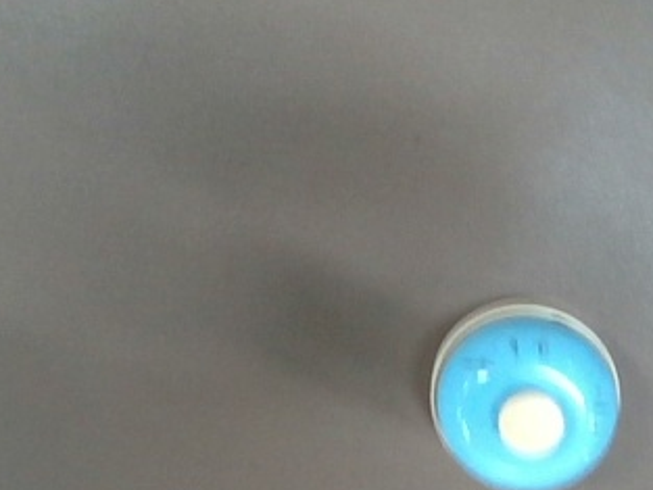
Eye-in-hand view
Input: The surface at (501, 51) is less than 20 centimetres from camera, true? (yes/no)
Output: no
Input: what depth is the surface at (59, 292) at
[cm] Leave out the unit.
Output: 31
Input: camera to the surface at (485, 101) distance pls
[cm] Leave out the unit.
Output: 28
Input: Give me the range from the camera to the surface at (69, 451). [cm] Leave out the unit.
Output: 32
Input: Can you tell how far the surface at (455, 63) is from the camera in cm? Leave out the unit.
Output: 28
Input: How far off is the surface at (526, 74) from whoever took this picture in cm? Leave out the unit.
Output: 27
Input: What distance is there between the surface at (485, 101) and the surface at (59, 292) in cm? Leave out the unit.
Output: 17
